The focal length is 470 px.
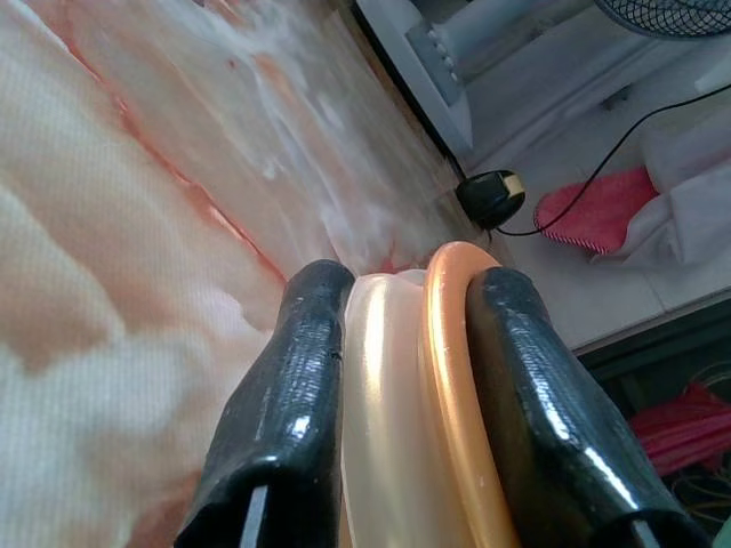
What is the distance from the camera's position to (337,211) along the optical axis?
23.5 cm

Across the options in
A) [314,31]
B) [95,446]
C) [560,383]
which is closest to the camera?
[560,383]

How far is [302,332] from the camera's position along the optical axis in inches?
3.00

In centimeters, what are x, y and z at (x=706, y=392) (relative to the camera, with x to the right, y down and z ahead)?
(53.5, 18.6, 73.2)

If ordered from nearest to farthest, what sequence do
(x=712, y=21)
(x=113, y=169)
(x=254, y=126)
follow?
(x=113, y=169) < (x=254, y=126) < (x=712, y=21)

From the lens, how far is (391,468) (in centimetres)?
7.3

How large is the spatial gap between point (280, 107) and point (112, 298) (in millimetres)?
160

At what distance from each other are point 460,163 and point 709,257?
0.374 metres

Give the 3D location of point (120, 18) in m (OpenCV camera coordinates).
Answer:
(-0.085, -0.088, 0.158)

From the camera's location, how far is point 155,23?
0.575 feet

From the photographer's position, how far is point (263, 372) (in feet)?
0.227

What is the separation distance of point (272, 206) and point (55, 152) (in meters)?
0.083

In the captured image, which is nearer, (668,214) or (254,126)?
(254,126)

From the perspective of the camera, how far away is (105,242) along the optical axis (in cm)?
11.0

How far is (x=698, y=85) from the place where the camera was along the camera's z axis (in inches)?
28.53

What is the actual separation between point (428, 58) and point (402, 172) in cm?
24.9

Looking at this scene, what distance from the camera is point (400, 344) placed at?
0.086m

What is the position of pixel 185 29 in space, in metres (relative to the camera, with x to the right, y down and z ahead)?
(-0.077, -0.103, 0.192)

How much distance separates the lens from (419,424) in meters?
0.075

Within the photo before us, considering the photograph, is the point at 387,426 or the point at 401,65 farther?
the point at 401,65

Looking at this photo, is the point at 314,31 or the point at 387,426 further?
the point at 314,31

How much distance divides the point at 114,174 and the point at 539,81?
2.684 ft

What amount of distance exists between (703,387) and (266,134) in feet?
2.725
